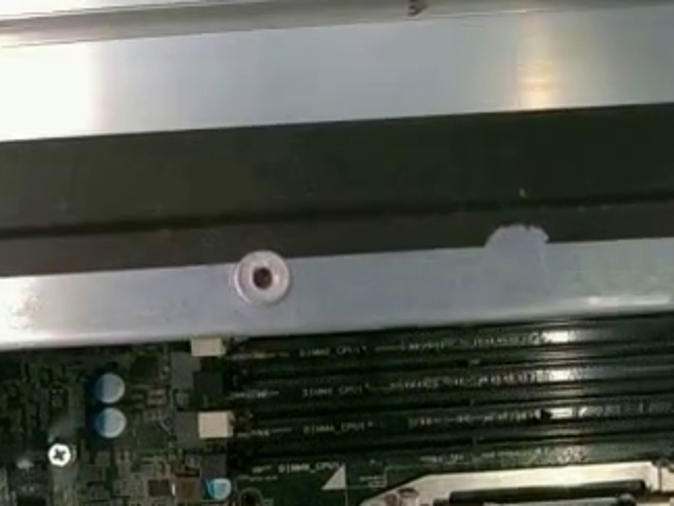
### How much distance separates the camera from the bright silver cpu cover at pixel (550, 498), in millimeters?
226

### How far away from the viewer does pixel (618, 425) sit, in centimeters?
23.1

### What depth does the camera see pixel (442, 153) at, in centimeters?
7.6

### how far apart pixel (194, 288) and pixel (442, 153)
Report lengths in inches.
1.0

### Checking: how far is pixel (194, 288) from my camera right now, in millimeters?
73

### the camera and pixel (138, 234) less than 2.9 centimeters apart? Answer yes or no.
No.

